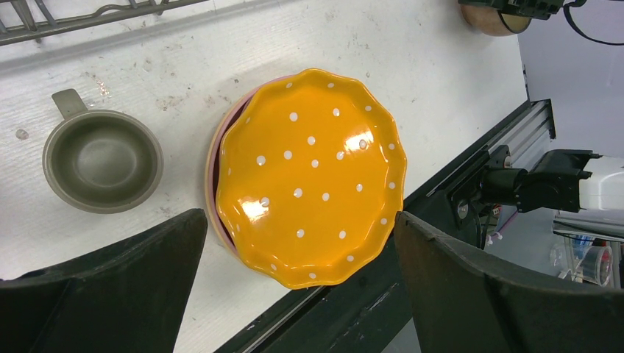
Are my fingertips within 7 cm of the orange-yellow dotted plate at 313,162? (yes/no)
no

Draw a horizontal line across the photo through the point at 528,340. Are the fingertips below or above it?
above

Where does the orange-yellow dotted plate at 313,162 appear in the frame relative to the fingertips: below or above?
above

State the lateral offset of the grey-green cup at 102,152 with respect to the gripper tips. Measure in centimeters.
15.2 left

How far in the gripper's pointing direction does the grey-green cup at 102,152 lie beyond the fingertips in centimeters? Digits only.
8.3

